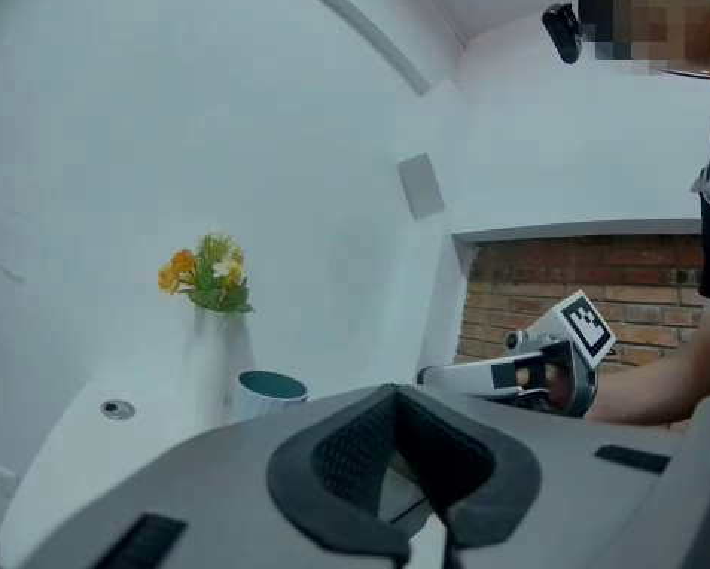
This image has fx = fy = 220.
(1) Depth check: is the cup near [271, 391] in front of point [578, 125] from the camera's point of view? Return a boolean.
Solution: true
(2) How far away from the viewer does point [563, 245] sit? Roughly is fine. Tell me briefly.
Solution: Somewhere near 535 mm.
(3) Which lies at the greater depth: point [305, 107] or point [471, 312]? Answer in a sentence.
Solution: My answer is point [471, 312].
(4) point [512, 119] further than 300 mm from cam
Return a boolean.
Solution: true
(5) Where along the depth axis is point [526, 198], counting from the camera? Roughly is fine. Tell me briefly.
Solution: Maybe 551 mm.
(6) What's the range from the camera to point [374, 110]? Roughly is fine. Tell me briefly.
Solution: Roughly 697 mm.
